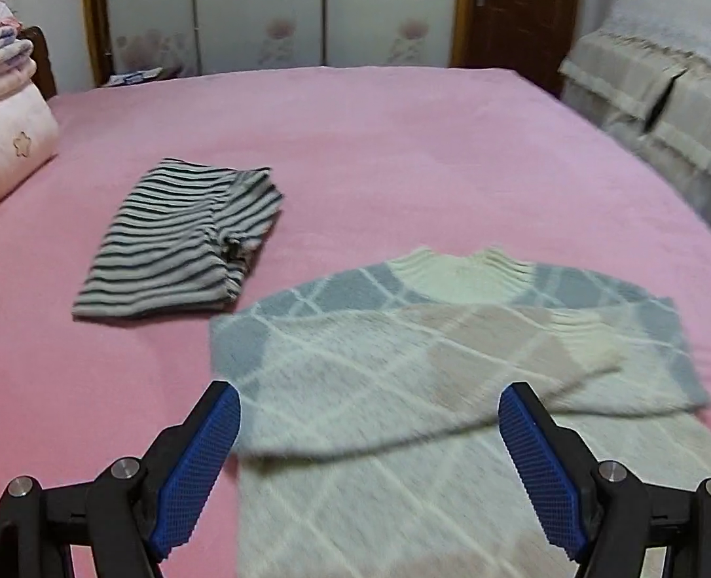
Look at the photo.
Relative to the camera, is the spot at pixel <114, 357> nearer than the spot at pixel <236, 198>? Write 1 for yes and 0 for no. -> 1
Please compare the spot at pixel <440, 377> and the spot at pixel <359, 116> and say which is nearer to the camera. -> The spot at pixel <440, 377>.
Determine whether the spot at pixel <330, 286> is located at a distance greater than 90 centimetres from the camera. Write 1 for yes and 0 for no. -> 0
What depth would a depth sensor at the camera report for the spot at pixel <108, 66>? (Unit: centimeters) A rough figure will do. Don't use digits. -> One hundred seventy-six centimetres.
